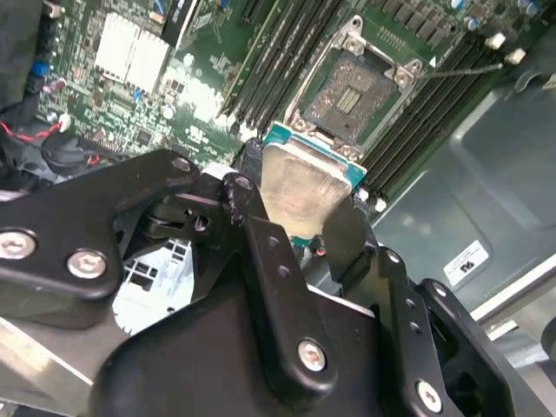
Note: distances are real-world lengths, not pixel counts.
(1) Measure how far the point at (238, 350) and the point at (500, 12) are from each other. Tell me briefly.
Solution: Close to 11.3 inches.
(2) How far is the point at (395, 320) from me, looking through this camera? Tell me briefly.
Solution: About 3.3 inches.
(3) For this image, determine the depth of the point at (257, 281). Tell me briefly.
Solution: Close to 2.9 inches.
(4) What's the distance to the point at (408, 237) from the camera position? Tell me briefly.
Solution: Roughly 11.1 inches from the viewpoint.
